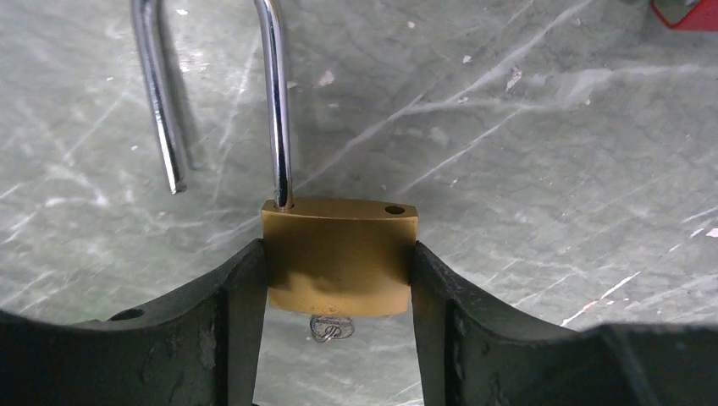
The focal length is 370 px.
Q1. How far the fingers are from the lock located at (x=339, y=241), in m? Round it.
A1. 0.02m.

